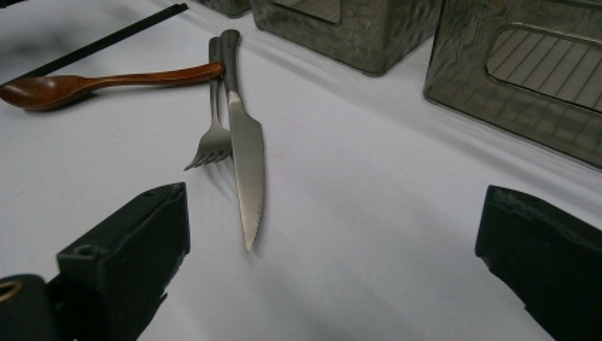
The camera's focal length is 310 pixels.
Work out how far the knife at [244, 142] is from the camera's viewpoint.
19.9 cm.
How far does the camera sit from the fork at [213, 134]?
21.0 cm.
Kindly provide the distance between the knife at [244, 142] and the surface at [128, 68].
16.5 cm.
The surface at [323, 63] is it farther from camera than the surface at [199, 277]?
Yes.
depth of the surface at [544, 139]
17.3 cm.
